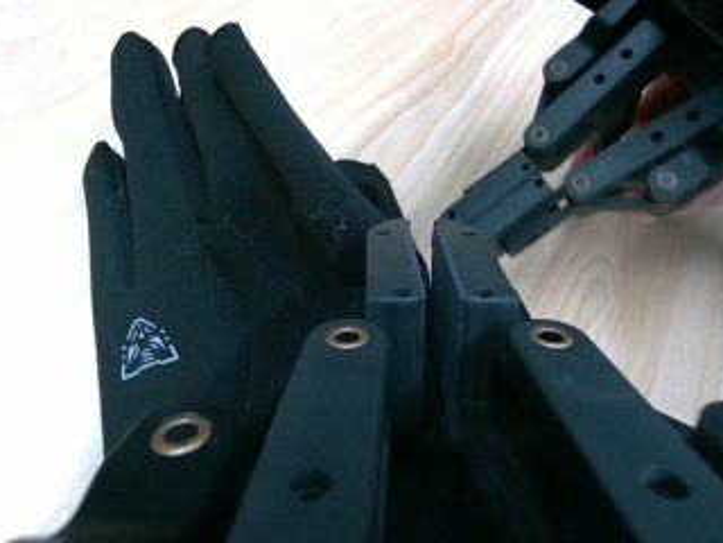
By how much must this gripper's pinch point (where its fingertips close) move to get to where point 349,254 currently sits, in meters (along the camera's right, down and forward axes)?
(-0.020, -0.008, 0.054)

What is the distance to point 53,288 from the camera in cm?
15.6

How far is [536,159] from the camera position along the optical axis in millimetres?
153

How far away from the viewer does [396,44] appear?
0.267m

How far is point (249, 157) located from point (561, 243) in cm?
13.9

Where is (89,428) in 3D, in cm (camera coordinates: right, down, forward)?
(-7.4, 4.3, 13.8)

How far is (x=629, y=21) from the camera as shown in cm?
14.4

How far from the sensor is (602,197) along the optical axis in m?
0.138

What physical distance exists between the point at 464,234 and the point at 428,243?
91mm

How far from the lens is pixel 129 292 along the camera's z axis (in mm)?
155

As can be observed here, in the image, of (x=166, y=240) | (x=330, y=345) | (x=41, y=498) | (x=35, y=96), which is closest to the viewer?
(x=330, y=345)

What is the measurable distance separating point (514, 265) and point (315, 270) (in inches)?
3.39

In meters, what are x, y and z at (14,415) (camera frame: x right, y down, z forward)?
(-0.093, 0.039, 0.136)

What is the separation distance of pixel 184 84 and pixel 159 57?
0.068 ft

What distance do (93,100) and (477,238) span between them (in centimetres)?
17.2

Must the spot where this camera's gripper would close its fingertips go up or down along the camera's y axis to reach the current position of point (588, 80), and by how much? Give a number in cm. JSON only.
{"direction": "up", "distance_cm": 6.0}

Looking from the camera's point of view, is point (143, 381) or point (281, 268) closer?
point (143, 381)

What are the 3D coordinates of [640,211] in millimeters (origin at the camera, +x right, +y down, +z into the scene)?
(82, -18, 139)

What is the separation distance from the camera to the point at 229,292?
0.166 metres

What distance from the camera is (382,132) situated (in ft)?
0.749

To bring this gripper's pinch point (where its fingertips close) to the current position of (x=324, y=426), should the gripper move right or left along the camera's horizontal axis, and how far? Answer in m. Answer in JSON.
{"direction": "left", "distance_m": 0.021}

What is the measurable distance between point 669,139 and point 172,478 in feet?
0.459

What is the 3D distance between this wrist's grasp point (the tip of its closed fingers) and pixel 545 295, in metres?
0.108

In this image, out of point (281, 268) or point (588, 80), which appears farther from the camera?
point (281, 268)

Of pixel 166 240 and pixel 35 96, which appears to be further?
pixel 35 96

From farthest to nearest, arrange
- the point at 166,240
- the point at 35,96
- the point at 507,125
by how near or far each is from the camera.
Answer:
the point at 507,125
the point at 35,96
the point at 166,240

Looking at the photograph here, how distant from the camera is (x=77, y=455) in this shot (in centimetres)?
13.4
